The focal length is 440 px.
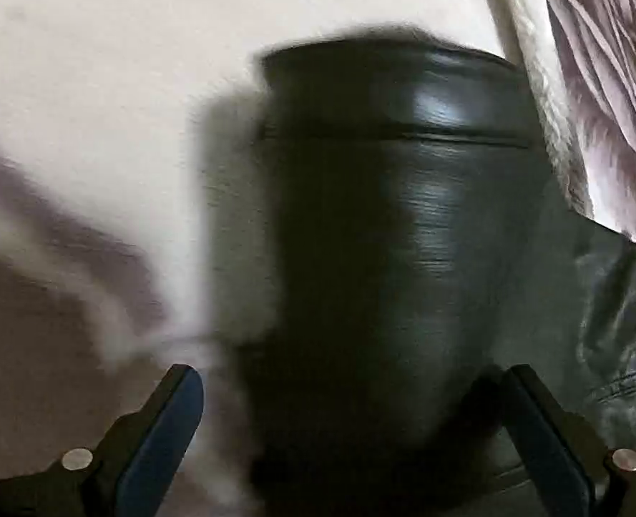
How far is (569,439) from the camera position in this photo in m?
0.07

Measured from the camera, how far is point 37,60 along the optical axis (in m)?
0.11

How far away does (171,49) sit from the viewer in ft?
0.41

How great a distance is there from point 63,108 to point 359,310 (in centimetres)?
10.6

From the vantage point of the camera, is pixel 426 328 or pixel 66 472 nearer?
pixel 66 472

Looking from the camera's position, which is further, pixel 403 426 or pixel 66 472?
pixel 403 426

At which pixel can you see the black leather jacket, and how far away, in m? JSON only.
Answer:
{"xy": [417, 278], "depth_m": 0.110}

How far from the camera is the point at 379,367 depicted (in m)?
0.11

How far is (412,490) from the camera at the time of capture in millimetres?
112

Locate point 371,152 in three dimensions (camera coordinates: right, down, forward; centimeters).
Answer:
(1.3, -2.7, 11.0)

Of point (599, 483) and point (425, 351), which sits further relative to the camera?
point (425, 351)

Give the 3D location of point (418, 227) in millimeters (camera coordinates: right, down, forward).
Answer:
(25, -8, 109)

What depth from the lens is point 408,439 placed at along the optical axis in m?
0.11

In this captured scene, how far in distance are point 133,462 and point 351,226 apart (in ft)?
0.25

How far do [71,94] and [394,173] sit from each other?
10.0 cm

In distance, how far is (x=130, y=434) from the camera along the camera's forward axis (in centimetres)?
7.8

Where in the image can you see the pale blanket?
(95, 13)

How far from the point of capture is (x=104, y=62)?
11.7 cm
